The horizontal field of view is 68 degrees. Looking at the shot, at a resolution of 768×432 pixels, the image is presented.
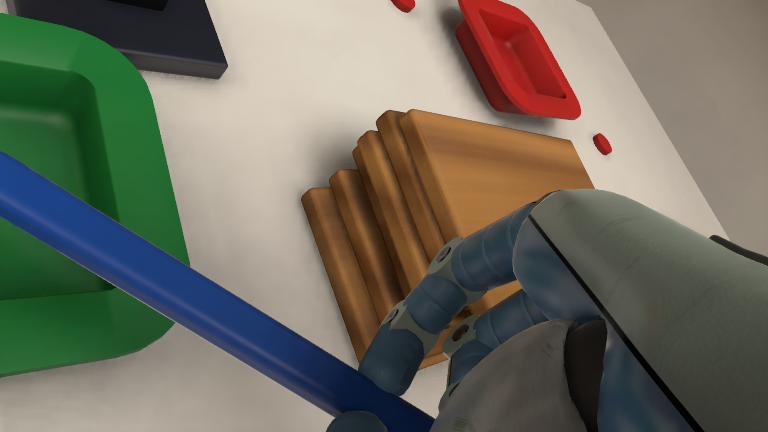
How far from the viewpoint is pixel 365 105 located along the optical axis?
36.3cm

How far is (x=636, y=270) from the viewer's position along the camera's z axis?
76 mm

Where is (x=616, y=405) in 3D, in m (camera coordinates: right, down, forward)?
(0.026, 0.021, 0.063)

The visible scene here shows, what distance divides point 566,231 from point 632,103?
730 millimetres

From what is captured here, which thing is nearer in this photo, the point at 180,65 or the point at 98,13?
the point at 98,13

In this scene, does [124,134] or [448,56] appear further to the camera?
[448,56]

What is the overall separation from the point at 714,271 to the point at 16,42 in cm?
22.0

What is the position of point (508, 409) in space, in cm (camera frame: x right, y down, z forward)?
(1.6, 2.5, 7.4)

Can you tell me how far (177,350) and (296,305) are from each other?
0.059 metres

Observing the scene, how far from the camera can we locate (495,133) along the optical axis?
299 mm

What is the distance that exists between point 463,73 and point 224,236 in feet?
0.955

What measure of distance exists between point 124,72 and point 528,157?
0.202 metres

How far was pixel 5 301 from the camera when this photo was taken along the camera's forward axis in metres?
0.158

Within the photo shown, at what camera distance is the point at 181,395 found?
0.206m

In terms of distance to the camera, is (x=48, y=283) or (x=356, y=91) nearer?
(x=48, y=283)

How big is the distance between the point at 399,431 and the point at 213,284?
0.183ft

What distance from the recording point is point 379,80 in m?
0.387

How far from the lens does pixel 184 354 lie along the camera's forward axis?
214 mm

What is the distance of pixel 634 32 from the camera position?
94.9cm

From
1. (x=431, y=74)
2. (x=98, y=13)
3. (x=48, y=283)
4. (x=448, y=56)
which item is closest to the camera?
(x=48, y=283)

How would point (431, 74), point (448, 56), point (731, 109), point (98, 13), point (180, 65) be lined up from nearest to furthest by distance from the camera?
point (98, 13) < point (180, 65) < point (431, 74) < point (448, 56) < point (731, 109)

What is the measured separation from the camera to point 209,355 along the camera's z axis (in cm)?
22.0

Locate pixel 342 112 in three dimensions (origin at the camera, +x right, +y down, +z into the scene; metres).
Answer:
(-0.025, -0.063, 0.344)
